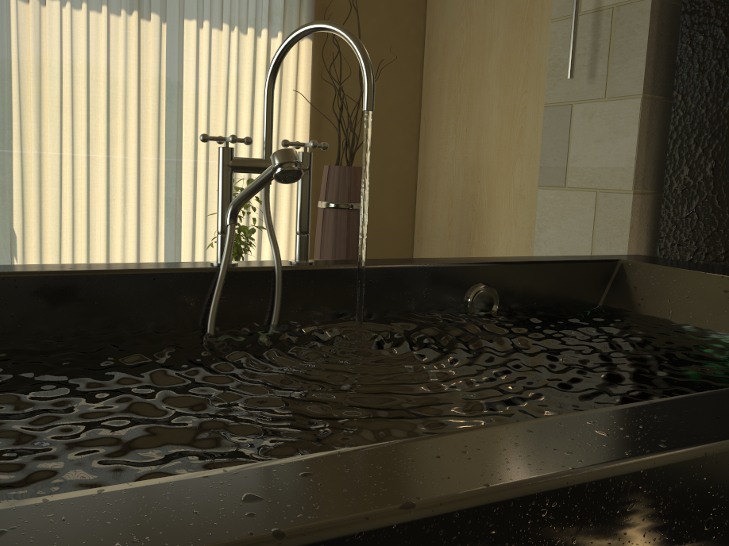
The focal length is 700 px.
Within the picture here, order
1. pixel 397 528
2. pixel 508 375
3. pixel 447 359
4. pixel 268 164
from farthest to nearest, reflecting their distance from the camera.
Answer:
pixel 268 164 > pixel 447 359 > pixel 508 375 > pixel 397 528

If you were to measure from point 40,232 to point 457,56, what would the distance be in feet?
7.32

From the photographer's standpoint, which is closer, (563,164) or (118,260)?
(563,164)

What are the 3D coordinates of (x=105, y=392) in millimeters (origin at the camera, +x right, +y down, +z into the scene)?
(-340, 157, 924)

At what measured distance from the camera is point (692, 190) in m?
2.14

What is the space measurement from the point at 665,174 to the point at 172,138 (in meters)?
2.23

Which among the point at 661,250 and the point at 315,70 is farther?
the point at 315,70

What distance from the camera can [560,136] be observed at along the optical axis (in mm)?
2602

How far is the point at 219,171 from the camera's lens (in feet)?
4.39

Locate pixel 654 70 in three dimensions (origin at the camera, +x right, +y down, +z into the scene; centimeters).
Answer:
(94, -66, 228)

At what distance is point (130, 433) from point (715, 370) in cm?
94

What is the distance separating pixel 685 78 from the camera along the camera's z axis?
2.15 meters

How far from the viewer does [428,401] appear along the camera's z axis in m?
0.95

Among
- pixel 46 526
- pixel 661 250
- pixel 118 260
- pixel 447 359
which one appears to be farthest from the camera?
pixel 118 260

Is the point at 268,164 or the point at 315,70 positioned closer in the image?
the point at 268,164

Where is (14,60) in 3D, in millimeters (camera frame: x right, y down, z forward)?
(-1501, -911, 3028)

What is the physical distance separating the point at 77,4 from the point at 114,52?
9.6 inches

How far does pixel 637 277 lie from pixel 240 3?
2.49 meters

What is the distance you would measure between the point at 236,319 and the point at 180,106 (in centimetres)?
228

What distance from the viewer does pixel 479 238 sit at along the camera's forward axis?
141 inches

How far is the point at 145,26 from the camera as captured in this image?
3.24 meters

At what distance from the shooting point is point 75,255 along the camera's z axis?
10.6 ft

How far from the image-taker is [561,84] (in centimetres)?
259
